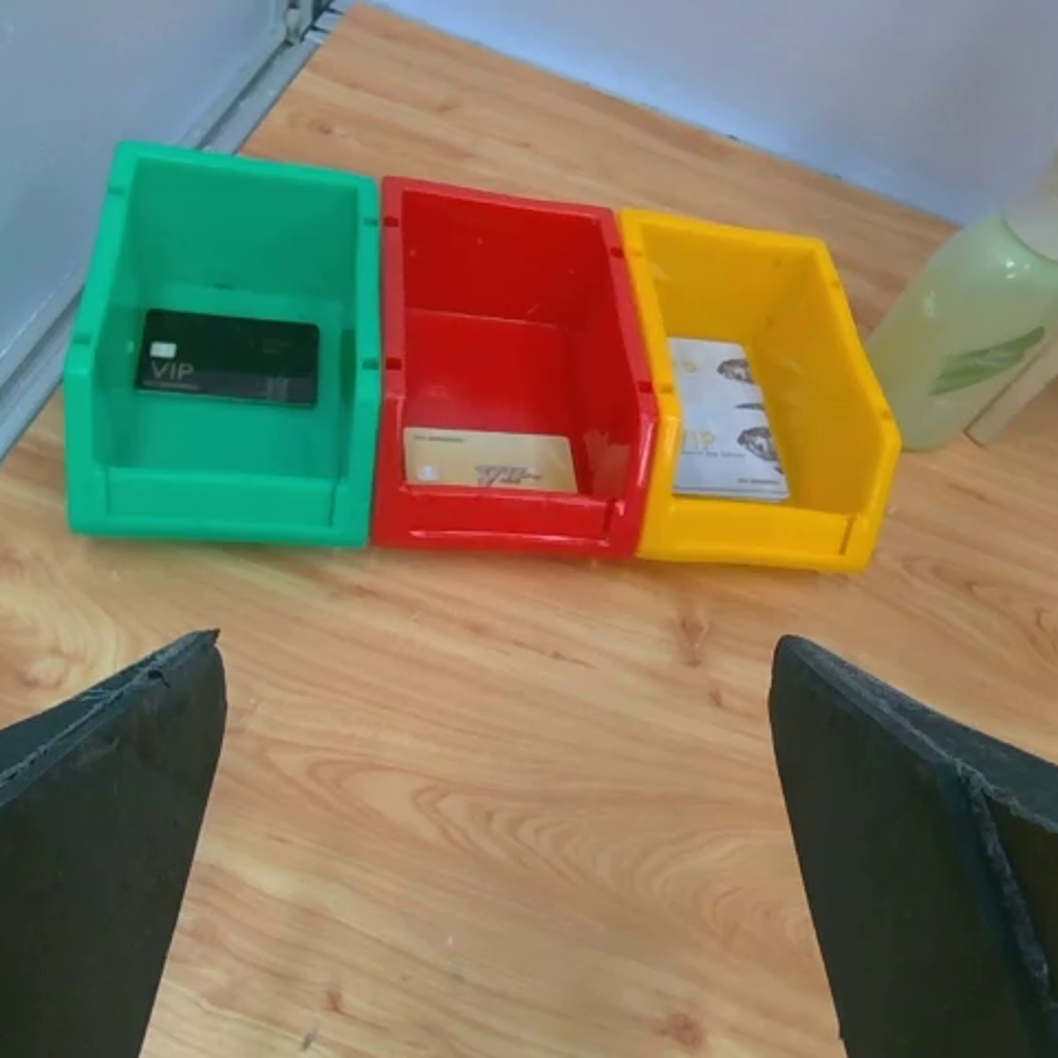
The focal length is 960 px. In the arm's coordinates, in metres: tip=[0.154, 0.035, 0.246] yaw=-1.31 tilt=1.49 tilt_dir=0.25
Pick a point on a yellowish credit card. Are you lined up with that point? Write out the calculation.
Yellowish credit card: pixel (450, 457)
Spot straight below the gripper: (357, 953)
Gap right in the picture ~ 0.024 m
Gap up in the picture ~ 0.229 m
Picture right, in the arm's axes = (cos(yaw), sin(yaw)) = (cos(-1.31), sin(-1.31)) = (0.258, -0.966)
Picture up, in the arm's axes = (-sin(yaw), cos(yaw)) = (0.966, 0.258)
Move = gap right * picture right + gap up * picture up = 0.024 * (0.258, -0.966) + 0.229 * (0.966, 0.258) = (0.227, 0.036) m
Goal = tip + move = (0.154, 0.035) + (0.227, 0.036) = (0.381, 0.071) m
Distance to move = sqrt(0.227**2 + 0.036**2) = 0.230 m
Lined up (within 0.02 m)? 0.230 >= 0.02, so no
